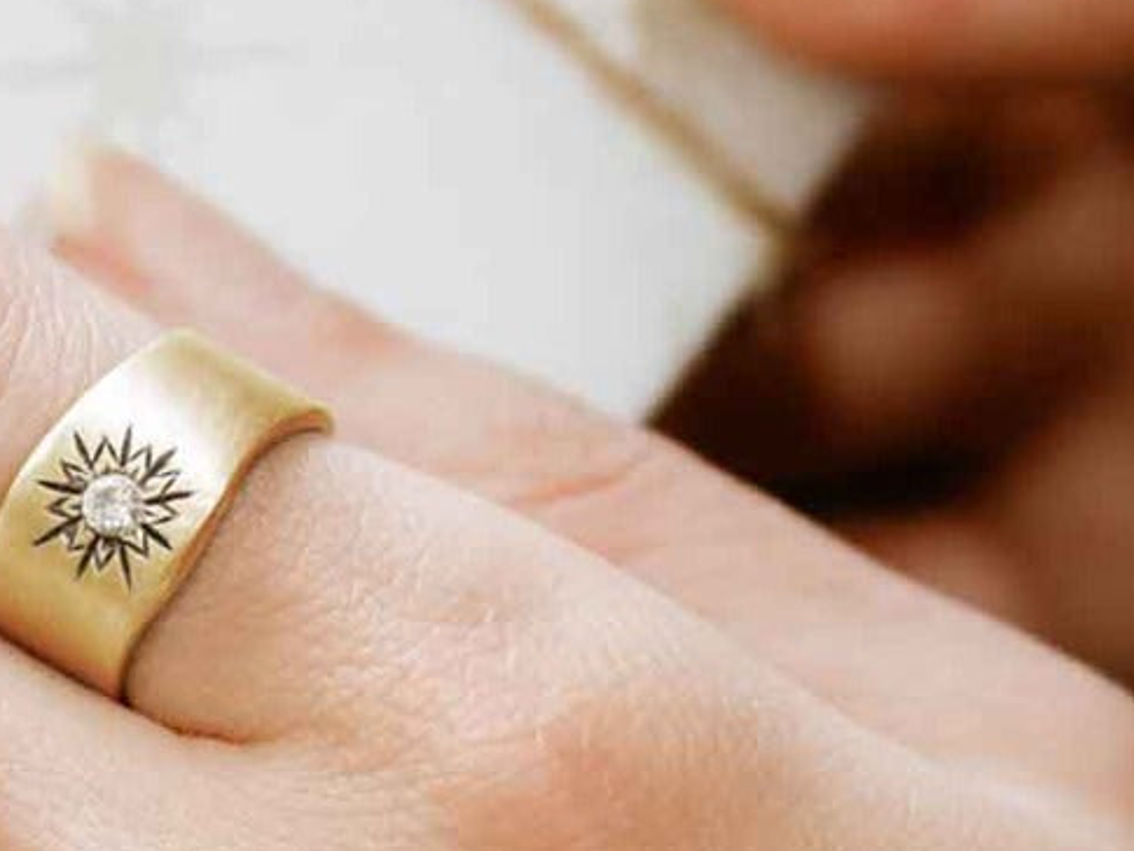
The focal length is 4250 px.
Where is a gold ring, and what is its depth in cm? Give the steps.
Pixel: (129, 501)
Endpoints: (19, 644), (239, 361)
Span in pixels = √((239 − 19)² + (644 − 361)²) = 358 px
Physical span ≈ 2.0 cm
Distance from the camera = focal length × physical span ÷ span in pixels = 4250 × 2.0 ÷ 358 = 23.7 cm
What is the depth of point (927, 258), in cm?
33.9
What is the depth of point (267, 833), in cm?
23.6
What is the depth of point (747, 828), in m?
0.24
